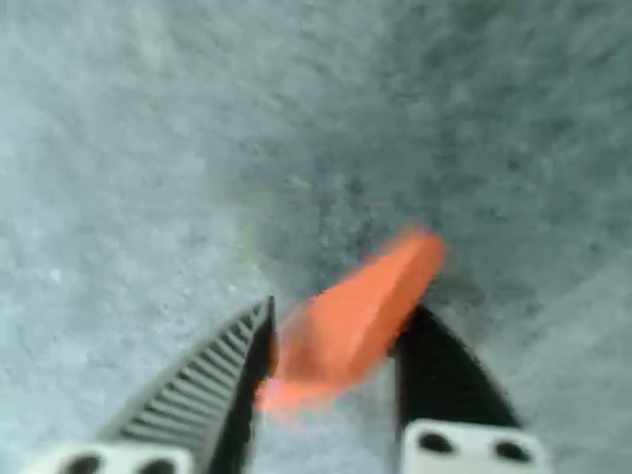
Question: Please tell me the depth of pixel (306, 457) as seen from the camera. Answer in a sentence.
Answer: The range from the camera to pixel (306, 457) is 13.2cm.

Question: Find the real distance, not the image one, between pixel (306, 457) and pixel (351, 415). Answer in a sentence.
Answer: From pixel (306, 457) to pixel (351, 415) it is 2.1cm.

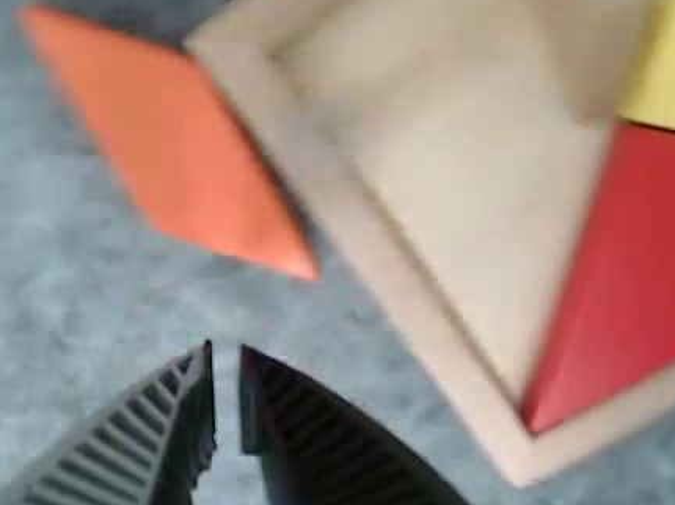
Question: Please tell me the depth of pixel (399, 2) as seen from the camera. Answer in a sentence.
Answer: The range from the camera to pixel (399, 2) is 12.3cm.

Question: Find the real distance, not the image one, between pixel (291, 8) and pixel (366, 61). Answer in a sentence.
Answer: From pixel (291, 8) to pixel (366, 61) it is 1.9cm.

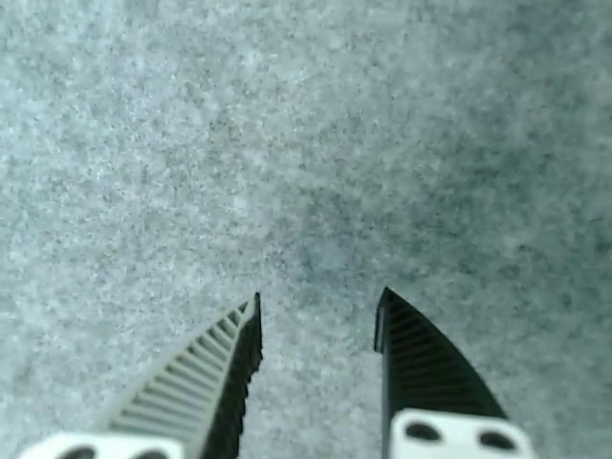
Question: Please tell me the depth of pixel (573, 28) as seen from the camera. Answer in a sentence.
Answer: The range from the camera to pixel (573, 28) is 11.2cm.

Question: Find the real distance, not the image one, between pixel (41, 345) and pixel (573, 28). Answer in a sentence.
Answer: From pixel (41, 345) to pixel (573, 28) it is 18.7cm.

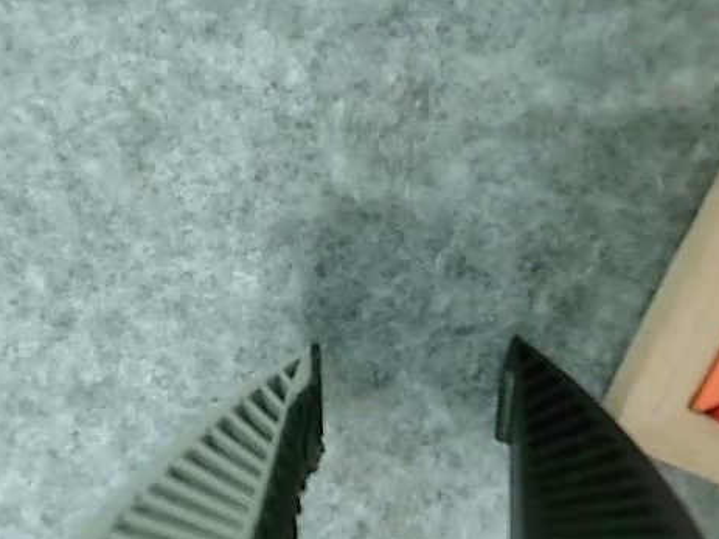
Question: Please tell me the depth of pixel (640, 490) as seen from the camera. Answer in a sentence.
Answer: The range from the camera to pixel (640, 490) is 8.4cm.

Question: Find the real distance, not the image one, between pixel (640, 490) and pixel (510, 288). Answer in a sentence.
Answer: From pixel (640, 490) to pixel (510, 288) it is 3.7cm.

